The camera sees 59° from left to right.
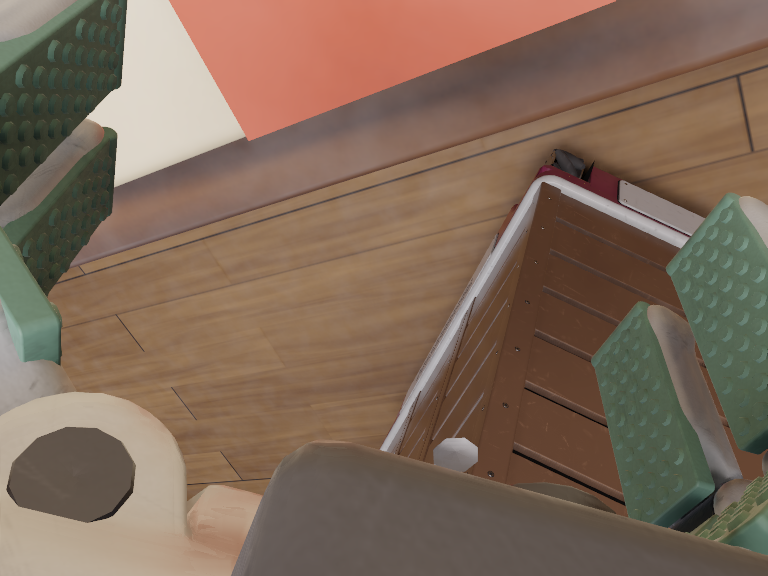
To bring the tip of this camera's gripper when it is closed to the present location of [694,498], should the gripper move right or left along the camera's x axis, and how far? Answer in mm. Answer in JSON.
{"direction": "right", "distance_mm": 49}

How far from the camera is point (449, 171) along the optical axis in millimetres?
1140

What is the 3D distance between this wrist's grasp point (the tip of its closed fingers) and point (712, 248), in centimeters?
5.9

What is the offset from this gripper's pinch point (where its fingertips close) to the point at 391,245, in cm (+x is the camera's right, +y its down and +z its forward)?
(1.1, -6.2, 113.1)

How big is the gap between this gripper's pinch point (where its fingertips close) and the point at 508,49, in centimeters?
18.4

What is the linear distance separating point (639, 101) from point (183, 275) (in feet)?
3.216

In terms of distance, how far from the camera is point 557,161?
101.6 cm

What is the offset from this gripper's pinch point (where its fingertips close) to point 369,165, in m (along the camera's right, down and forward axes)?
(-0.011, -0.045, 0.209)

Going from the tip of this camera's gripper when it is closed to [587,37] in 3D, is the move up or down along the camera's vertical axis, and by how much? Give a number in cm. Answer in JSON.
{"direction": "up", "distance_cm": 8.6}

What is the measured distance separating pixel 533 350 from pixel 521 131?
0.504 meters

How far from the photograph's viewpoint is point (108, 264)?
1.527 metres

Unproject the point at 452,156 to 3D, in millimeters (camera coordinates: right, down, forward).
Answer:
(114, -219, 1122)

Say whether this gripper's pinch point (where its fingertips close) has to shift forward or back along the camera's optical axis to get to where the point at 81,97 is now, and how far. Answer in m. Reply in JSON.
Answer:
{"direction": "back", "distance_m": 0.028}

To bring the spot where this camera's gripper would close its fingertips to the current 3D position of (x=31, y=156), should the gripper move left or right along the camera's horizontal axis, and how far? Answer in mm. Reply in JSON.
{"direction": "left", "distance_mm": 53}

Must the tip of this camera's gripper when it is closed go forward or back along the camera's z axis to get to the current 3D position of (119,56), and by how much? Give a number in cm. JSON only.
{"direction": "back", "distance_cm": 1.8}

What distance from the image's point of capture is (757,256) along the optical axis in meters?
0.114

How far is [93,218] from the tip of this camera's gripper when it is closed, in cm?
6.0

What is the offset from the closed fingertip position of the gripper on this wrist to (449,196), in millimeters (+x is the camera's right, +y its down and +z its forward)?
(110, -141, 1033)

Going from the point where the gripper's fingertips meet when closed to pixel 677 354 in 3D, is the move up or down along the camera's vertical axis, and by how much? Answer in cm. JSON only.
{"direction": "down", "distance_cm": 3.1}

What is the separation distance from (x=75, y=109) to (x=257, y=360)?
149.7cm
